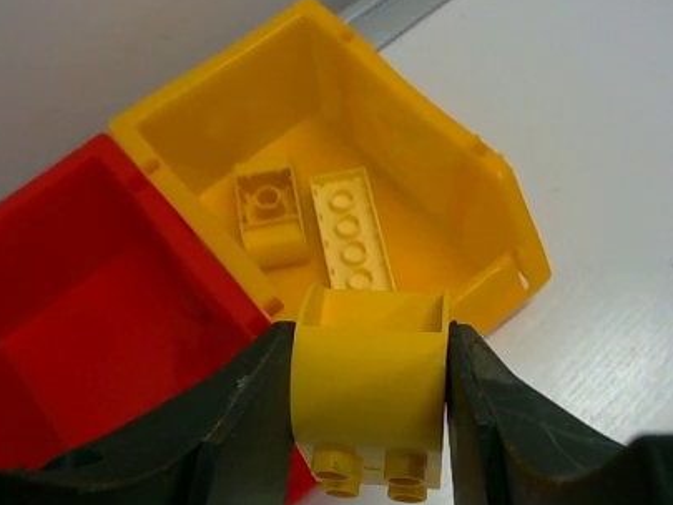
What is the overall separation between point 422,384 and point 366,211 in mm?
229

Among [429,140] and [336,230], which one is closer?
[429,140]

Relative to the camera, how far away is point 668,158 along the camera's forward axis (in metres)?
0.356

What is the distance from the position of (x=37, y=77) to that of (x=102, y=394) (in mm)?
170

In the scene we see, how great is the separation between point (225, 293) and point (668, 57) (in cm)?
30.8

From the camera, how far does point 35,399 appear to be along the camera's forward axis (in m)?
0.334

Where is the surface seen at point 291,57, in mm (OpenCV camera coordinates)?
(-22, -100, 339)

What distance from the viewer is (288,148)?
382mm

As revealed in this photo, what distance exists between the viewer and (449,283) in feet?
1.110

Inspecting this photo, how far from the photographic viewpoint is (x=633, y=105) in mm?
373

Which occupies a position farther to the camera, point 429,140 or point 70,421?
point 70,421

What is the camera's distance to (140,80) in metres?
0.399

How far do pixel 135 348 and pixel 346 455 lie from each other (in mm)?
229

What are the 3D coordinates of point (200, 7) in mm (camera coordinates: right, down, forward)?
(-79, -143, 389)

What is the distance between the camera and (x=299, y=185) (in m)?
0.368

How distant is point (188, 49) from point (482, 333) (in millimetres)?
248

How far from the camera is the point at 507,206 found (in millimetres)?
284

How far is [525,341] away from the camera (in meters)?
0.324

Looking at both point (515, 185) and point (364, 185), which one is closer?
point (515, 185)

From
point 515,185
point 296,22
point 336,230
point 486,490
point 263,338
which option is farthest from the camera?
point 336,230

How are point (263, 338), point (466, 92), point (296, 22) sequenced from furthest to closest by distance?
point (466, 92), point (296, 22), point (263, 338)

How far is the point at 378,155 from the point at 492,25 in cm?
12.7

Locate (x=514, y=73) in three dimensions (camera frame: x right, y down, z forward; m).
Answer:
(0.109, -0.110, 0.391)
